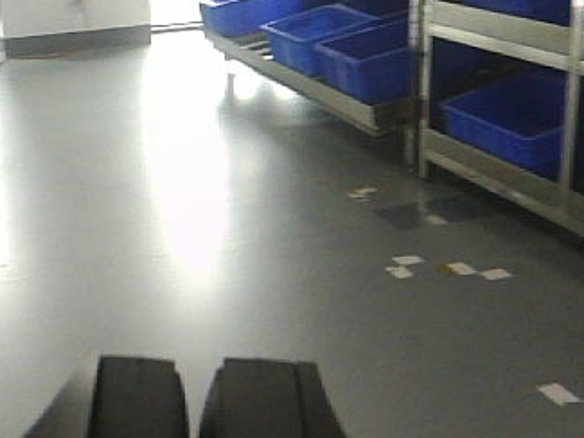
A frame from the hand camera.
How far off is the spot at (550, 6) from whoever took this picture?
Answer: 89.1 inches.
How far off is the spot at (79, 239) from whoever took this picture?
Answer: 91.2 inches.
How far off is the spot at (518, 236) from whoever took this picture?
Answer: 93.6 inches.
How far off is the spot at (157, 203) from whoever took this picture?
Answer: 99.1 inches.
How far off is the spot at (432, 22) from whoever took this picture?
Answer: 100.0 inches.
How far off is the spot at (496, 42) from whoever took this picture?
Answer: 93.3 inches.
